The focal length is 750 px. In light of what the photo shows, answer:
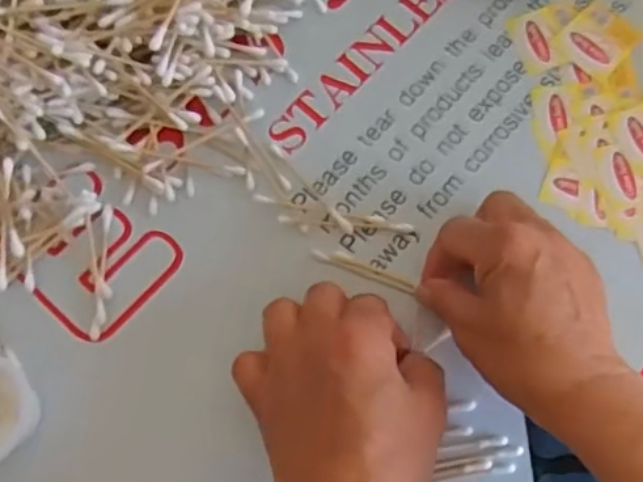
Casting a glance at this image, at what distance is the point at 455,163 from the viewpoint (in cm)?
41.8

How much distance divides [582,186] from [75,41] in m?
0.281

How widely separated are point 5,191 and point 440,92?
243 mm

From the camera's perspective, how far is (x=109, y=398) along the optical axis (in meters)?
0.442

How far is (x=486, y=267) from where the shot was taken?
1.073 ft

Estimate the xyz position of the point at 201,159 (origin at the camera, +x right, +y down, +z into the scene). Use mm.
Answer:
(-65, -46, 438)

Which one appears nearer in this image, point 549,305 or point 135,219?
point 549,305

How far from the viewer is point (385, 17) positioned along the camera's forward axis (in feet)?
1.485

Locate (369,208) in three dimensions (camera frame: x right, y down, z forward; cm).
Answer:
(2.8, -1.8, 41.7)

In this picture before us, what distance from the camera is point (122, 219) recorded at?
43.9cm

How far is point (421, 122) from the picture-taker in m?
0.428

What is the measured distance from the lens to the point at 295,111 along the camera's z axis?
0.443 metres

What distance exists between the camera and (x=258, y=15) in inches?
16.83

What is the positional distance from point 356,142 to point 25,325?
201mm

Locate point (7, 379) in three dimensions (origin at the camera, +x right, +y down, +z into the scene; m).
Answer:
(-0.151, 0.068, 0.400)

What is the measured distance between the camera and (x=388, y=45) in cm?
44.7

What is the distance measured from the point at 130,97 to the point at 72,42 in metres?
0.044

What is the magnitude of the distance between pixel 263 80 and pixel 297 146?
0.046m

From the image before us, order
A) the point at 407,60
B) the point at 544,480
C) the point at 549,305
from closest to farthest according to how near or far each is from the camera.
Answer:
the point at 549,305 < the point at 544,480 < the point at 407,60

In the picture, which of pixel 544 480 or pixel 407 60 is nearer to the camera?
pixel 544 480

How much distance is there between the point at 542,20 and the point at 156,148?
23.6 centimetres

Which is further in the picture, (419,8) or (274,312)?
(419,8)

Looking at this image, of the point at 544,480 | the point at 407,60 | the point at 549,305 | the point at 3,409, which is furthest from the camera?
the point at 407,60
